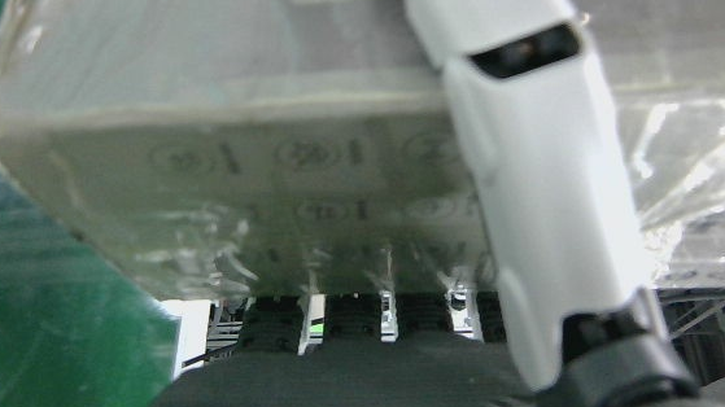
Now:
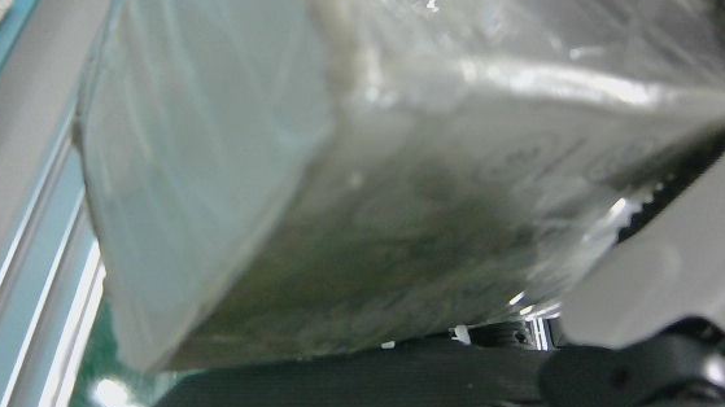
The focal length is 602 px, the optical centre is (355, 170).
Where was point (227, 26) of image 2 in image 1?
out of view
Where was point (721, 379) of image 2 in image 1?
on the gripper
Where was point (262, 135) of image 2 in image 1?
out of view
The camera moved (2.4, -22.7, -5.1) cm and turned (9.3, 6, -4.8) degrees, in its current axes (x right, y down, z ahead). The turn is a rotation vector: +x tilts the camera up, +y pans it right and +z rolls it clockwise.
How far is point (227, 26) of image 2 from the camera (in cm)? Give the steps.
Same point in image 1: out of view, so can't triangulate
Depth by eye ≈ 7.8 cm
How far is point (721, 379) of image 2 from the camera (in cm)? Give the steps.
Same point in image 1: it moves with the camera, so can't triangulate
Depth by eye ≈ 7.5 cm
